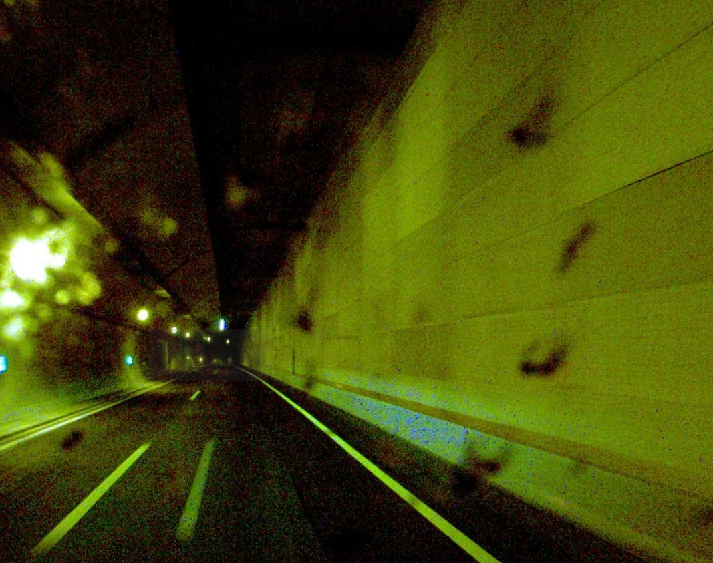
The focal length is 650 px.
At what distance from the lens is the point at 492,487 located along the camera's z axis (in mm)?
7366

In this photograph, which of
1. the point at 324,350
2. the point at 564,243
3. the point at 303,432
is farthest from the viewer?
the point at 324,350

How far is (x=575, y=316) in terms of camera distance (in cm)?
786

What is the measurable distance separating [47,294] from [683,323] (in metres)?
15.7

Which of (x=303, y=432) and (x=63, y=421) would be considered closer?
(x=303, y=432)

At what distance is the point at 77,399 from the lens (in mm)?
20105

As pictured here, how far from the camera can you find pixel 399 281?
608 inches

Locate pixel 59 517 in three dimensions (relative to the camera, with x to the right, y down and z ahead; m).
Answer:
(-2.85, 2.23, 5.61)

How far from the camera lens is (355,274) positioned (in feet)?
68.6

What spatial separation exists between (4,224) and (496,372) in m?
9.93

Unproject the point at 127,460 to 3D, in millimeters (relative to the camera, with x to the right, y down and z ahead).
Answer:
(-3359, 2569, 8823)

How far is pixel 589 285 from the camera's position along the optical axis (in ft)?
24.9

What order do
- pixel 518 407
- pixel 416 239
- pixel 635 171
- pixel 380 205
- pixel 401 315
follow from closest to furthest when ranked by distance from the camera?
pixel 635 171
pixel 518 407
pixel 416 239
pixel 401 315
pixel 380 205

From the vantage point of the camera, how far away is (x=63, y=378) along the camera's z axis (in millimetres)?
19187

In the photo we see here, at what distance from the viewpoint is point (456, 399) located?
11.5 m

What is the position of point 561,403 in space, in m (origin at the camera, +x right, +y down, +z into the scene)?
(2.30, 1.44, 8.07)

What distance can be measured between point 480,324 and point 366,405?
529cm

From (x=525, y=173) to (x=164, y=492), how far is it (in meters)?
6.07

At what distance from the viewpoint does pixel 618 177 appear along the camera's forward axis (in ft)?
23.5

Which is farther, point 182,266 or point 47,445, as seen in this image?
point 182,266

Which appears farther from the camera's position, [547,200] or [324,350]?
[324,350]

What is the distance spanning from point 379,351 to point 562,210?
31.6 feet

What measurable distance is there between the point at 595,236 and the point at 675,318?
1560 mm
